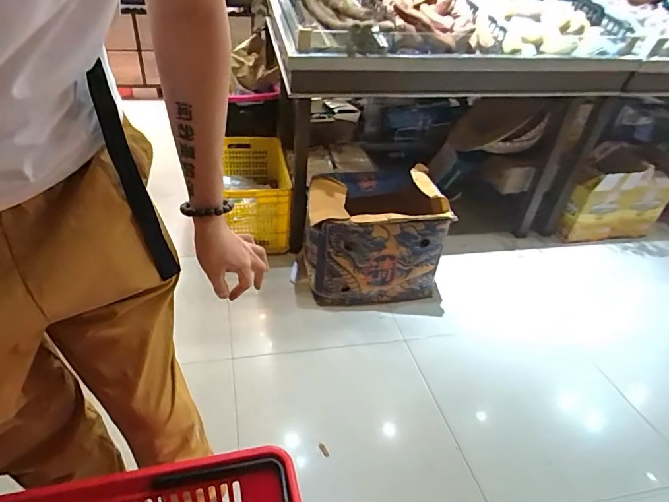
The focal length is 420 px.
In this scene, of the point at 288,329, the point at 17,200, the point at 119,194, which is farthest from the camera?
the point at 288,329

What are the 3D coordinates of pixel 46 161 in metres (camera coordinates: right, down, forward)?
(-0.303, -0.093, 0.424)

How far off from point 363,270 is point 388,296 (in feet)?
0.642

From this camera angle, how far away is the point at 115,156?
0.478m

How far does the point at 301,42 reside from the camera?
1368mm

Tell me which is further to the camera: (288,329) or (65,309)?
(288,329)

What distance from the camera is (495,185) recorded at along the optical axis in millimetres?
2464

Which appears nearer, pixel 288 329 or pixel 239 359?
pixel 239 359

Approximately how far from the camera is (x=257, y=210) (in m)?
1.891

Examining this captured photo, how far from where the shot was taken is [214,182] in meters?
0.532

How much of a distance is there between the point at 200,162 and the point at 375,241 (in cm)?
105.7

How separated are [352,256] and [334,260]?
66mm

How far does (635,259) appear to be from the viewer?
223.6 centimetres

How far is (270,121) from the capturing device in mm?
2271

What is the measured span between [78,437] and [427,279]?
1332mm

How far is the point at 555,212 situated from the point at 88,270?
2.364 m

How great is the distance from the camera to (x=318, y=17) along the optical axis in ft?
5.209

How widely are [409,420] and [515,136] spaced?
164.3cm

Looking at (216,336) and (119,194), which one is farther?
(216,336)

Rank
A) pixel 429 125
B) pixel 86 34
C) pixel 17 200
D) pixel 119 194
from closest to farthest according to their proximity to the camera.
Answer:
pixel 86 34 → pixel 17 200 → pixel 119 194 → pixel 429 125

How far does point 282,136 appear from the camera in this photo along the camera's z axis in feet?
7.283

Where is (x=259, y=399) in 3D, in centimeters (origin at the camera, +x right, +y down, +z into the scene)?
(-23.8, 46.8, 129.8)

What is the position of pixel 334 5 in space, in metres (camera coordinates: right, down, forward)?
(-0.008, -0.906, 1.614)
